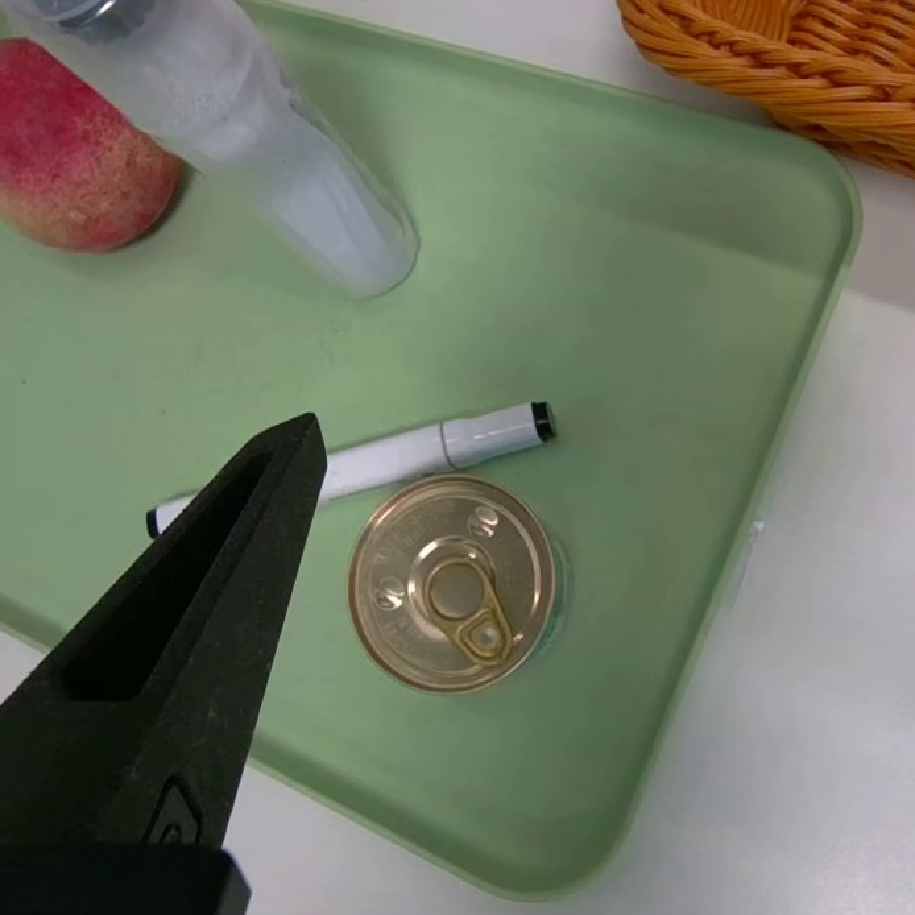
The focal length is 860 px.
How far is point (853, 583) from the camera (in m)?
0.274
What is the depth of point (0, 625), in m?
0.320
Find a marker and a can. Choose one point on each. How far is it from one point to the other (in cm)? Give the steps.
Marker: pixel (452, 443), depth: about 29.0 cm
Can: pixel (452, 562), depth: about 26.2 cm
Difference in the image plane: about 3.8 cm
Depth difference = 29.0 - 26.2 = 2.8 cm
Total distance = sqrt(difference in the image plane^2 + depth difference^2) = sqrt(3.8^2 + 2.8^2) = 4.7 cm
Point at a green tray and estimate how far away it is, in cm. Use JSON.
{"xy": [42, 384], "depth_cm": 34.5}
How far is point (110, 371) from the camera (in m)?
0.340
